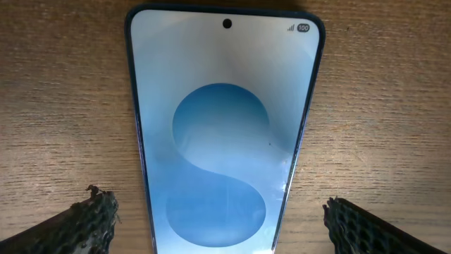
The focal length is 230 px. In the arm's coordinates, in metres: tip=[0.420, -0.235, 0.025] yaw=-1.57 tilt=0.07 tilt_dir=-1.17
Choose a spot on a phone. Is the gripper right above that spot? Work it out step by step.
Phone: pixel (224, 62)
Spot straight below the gripper: (221, 172)
Offset right in the image ≈ 0.001 m
Offset up in the image ≈ 0.055 m
Image right, in the arm's axes = (cos(yaw), sin(yaw)) = (cos(-1.57), sin(-1.57)) = (0.001, -1.000)
Image up, in the arm's axes = (-sin(yaw), cos(yaw)) = (1.000, 0.001)
Move = offset right × image right + offset up × image up = 0.001 × (0.001, -1.000) + 0.055 × (1.000, 0.001) = (0.055, -0.001) m
Target = tip + move = (0.420, -0.235) + (0.055, -0.001) = (0.475, -0.236) m
Distance to move = √(0.055² + (-0.001)²) = 0.055 m
Lined up (within 0.02 m)? 0.055 ≥ 0.02, so no
